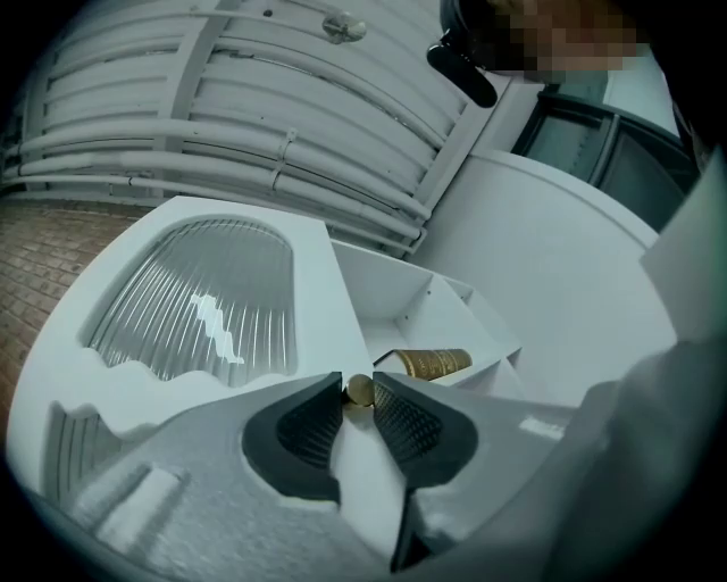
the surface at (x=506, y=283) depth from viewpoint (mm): 818
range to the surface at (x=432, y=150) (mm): 1151
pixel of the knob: (x=360, y=389)
